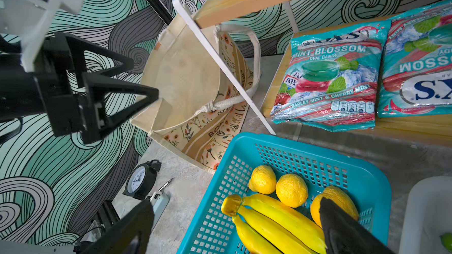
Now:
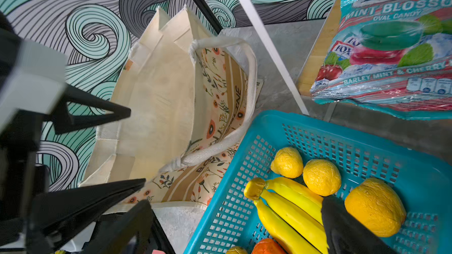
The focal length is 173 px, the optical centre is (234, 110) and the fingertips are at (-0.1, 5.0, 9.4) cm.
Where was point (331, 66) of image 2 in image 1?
[283, 94]
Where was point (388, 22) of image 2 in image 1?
[319, 61]
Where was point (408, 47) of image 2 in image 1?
[331, 79]
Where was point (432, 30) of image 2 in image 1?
[344, 67]
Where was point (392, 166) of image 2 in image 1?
[341, 173]
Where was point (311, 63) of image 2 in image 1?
[271, 91]
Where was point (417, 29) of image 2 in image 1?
[336, 67]
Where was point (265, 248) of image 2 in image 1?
out of view
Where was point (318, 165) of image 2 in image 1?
[287, 178]
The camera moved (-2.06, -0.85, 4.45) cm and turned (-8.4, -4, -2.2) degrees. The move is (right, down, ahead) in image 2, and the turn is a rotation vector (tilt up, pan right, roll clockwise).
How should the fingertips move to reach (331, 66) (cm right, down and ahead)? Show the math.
In image 1: (283, 94)
Lens distortion: small
Without the rotation = (283, 94) rotated by (8.4, 4, 2.2) degrees = (299, 69)
Disparity in x = 299 - 331 = -32 px
Pixels from centre = 299 - 234 = 65 px
Depth = (focal length · move right - pixels from centre · move ahead) / disparity = (173 · (-2.06) - 65 · 4.45) / (-32) = (-356.38 - 289.25) / (-32) = -645.63 / (-32) = 20.2 cm
Right of the camera ≈ 11.4 cm
Down from the camera ≈ -4.9 cm
Offset = (right, down, depth) - fingertips = (11.4, -4.9, 20.2) - (-0.1, 5.0, 9.4) = (11.5, -9.9, 10.8) cm
Between the fingers? no
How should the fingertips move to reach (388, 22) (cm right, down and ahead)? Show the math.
In image 1: (319, 61)
Lens distortion: small
Without the rotation = (319, 61) rotated by (8.4, 4, 2.2) degrees = (342, 34)
Disparity in x = 342 - 388 = -46 px
Pixels from centre = 342 - 234 = 108 px
Depth = (focal length · move right - pixels from centre · move ahead) / disparity = (173 · (-2.06) - 108 · 4.45) / (-46) = (-356.38 - 480.6) / (-46) = -836.98 / (-46) = 18.2 cm
Right of the camera ≈ 16.4 cm
Down from the camera ≈ -8.8 cm
Offset = (right, down, depth) - fingertips = (16.4, -8.8, 18.2) - (-0.1, 5.0, 9.4) = (16.5, -13.8, 8.8) cm
Between the fingers? no
